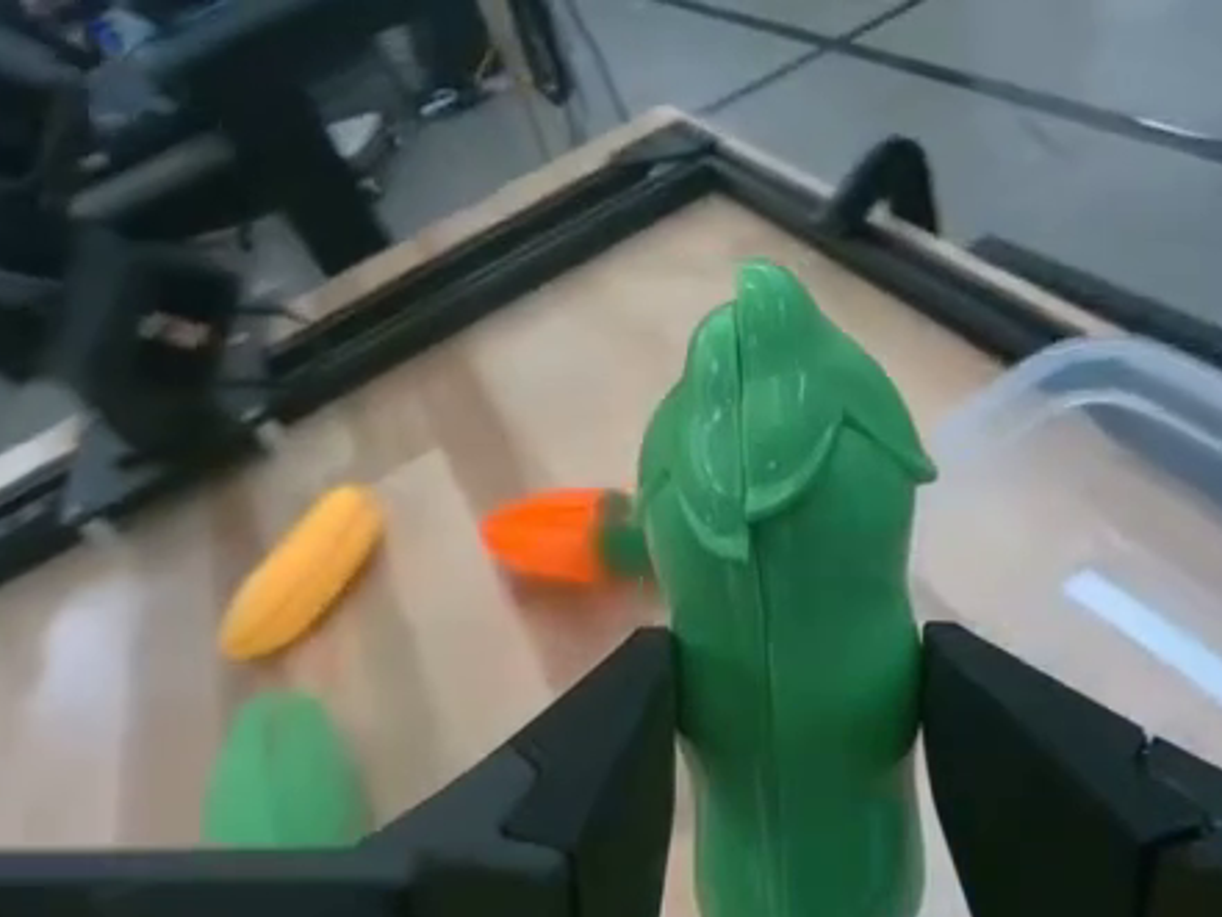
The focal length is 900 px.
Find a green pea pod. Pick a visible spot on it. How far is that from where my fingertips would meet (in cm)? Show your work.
Where the fingertips would meet: pixel (801, 658), depth ≈ 10.9 cm
Green pea pod: pixel (785, 466), depth ≈ 9.1 cm
Ahead = object depth − fingertip depth = 9.1 − 10.9 = -1.8 cm
Right of the fingertips ≈ -0.3 cm
Down from the fingertips ≈ -2.2 cm
Straight-line distance = √(ahead² + right² + down²) = √((-1.8)² + (-0.3)² + (-2.2)²) = 2.9 cm
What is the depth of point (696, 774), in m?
0.104
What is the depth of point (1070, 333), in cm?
36.0
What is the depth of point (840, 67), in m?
2.883
